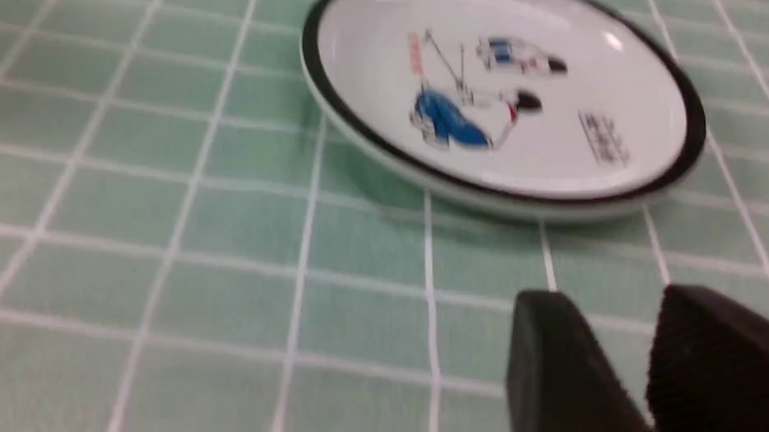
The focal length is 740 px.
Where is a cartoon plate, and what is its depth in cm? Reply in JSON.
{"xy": [502, 78], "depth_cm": 37.3}
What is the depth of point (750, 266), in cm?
31.2
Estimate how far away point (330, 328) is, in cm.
25.6
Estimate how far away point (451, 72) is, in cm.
37.1
